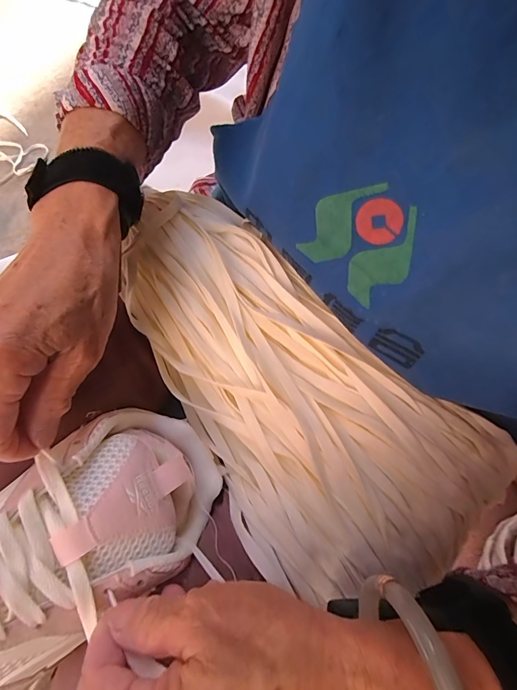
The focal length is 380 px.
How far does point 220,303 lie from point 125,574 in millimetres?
168

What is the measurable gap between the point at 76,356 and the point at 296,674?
0.510ft

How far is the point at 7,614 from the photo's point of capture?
0.176 meters

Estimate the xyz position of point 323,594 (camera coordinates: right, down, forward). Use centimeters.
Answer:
(3.6, 14.5, 24.5)

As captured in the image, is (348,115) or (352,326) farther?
(352,326)

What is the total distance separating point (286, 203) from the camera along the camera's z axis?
9.08 inches

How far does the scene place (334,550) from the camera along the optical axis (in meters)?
0.248

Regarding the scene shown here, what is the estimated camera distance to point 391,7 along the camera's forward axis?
0.150 metres

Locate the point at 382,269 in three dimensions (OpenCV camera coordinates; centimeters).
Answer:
(6.9, -4.5, 22.1)

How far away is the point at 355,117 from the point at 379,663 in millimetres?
232

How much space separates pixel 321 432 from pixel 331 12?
0.744 ft

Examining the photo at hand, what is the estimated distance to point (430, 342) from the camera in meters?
0.242

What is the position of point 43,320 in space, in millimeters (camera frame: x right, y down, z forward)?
(-99, -12, 164)

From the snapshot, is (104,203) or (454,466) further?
(454,466)

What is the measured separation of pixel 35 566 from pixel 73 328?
11.7 centimetres

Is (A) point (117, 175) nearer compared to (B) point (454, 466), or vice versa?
(A) point (117, 175)

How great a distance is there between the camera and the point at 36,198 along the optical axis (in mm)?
194

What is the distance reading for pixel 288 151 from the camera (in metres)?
0.214

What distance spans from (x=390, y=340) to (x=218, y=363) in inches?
4.50

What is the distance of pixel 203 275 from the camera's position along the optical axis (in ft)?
0.880

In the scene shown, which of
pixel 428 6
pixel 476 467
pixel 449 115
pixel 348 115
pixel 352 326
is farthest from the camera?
pixel 476 467

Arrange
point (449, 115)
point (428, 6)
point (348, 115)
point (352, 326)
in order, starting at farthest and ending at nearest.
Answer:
1. point (352, 326)
2. point (348, 115)
3. point (449, 115)
4. point (428, 6)

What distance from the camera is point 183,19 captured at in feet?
0.732
